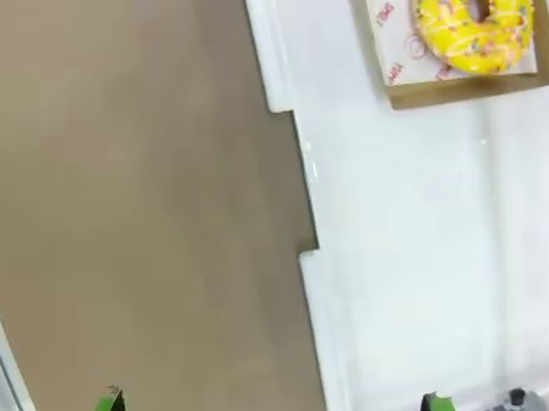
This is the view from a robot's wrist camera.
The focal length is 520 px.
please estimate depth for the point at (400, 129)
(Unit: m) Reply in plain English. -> The distance between the camera and the point at (400, 129) comes out to 0.372 m.
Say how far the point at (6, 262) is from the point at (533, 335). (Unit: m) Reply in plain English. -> Between the point at (6, 262) and the point at (533, 335), the distance is 0.444 m.
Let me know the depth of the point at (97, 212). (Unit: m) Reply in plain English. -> The estimated depth of the point at (97, 212) from the camera is 0.366 m.
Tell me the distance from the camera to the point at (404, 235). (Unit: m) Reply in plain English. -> The point at (404, 235) lies at roughly 0.386 m from the camera.
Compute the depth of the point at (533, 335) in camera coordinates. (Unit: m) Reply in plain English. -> In this image, the depth of the point at (533, 335) is roughly 0.416 m.
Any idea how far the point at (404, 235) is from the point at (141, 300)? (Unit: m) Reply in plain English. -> As the crow flies, the point at (404, 235) to the point at (141, 300) is 0.204 m.
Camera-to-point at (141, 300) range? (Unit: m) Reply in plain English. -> The point at (141, 300) appears at a camera distance of 0.381 m.
